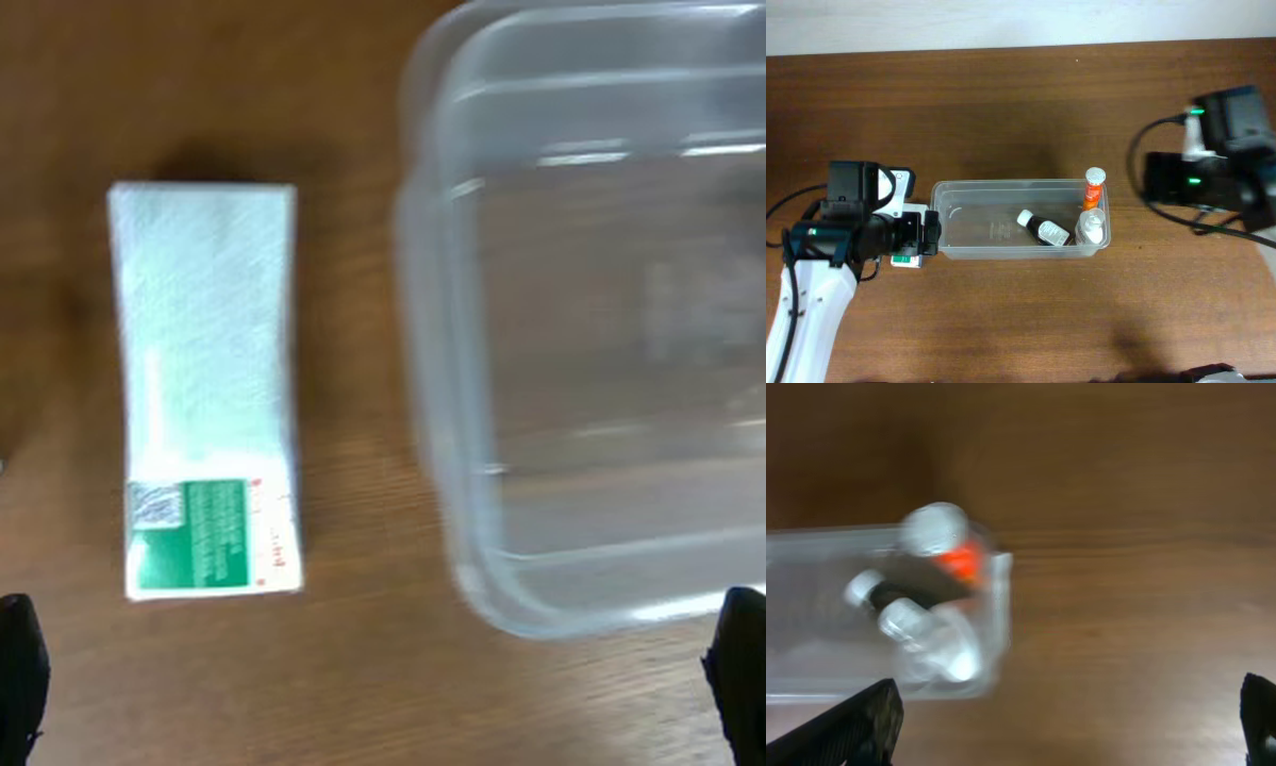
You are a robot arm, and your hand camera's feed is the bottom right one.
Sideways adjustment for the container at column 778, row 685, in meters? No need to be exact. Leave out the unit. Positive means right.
-0.31

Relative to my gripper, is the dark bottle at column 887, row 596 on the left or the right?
left

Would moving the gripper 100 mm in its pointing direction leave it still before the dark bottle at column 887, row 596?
Yes.

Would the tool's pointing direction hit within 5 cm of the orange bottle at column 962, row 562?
No.

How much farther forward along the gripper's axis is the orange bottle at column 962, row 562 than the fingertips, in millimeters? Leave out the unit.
167

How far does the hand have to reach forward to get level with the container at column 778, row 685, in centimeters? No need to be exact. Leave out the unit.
22

